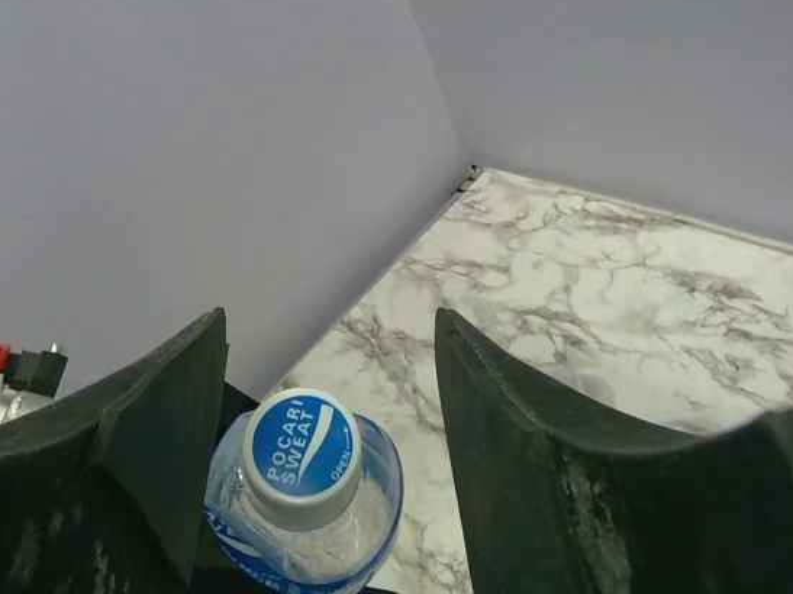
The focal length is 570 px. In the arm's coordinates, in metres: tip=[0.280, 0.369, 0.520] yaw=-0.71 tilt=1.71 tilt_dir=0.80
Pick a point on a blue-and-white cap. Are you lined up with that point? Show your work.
Blue-and-white cap: at (300, 452)
Going straight down, the gripper lands: below the image
Error right in the image ≈ -0.011 m
Error up in the image ≈ -0.028 m (measured parallel to the ground, though from here the point appears above the landing spot)
Image right, in the arm's axes = (cos(yaw), sin(yaw)) = (cos(-0.71), sin(-0.71)) = (0.758, -0.652)
Image up, in the arm's axes = (-sin(yaw), cos(yaw)) = (0.652, 0.758)
Move = error right × image right + error up × image up = -0.011 × (0.758, -0.652) + (-0.028) × (0.652, 0.758) = (-0.027, -0.014) m
Goal = tip + move = (0.280, 0.369) + (-0.027, -0.014) = (0.253, 0.355) m
Length of the move = √((-0.027)² + (-0.014)²) = 0.030 m
Lined up (within 0.02 m)? 0.030 ≥ 0.02, so no
